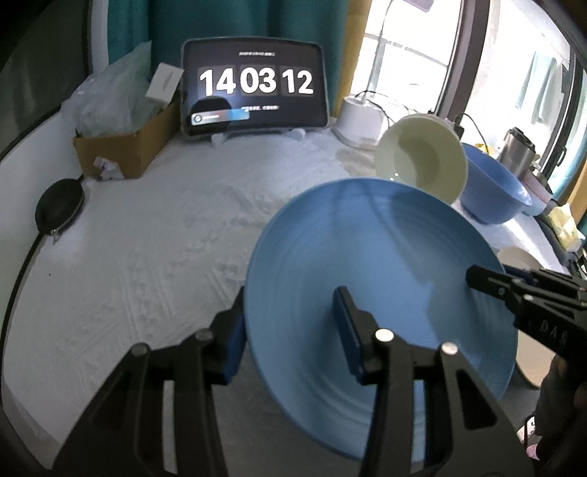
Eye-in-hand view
Can you estimate how far pixel (x=448, y=309) is from the cardboard box at pixel (x=124, y=147) (cm)?
35.2
How far from the camera would you say the light blue plate at pixel (x=382, y=294) is (cm)?
13.4
Could you estimate how far the cardboard box at pixel (x=124, y=147) is from the camera (cm)?
19.5
Identify the one closer to the camera: the white charger at pixel (x=359, y=117) or pixel (x=448, y=309).
pixel (x=448, y=309)
Is pixel (x=292, y=45) nearer the camera than pixel (x=445, y=165), or is it the reverse?
pixel (x=445, y=165)
camera to pixel (x=349, y=194) distance pls
In cm, please.
16.0
Is it more than 10 cm from the camera to pixel (x=246, y=124)?
Yes
From the camera, how far is pixel (x=255, y=351) (cm)?
7.9
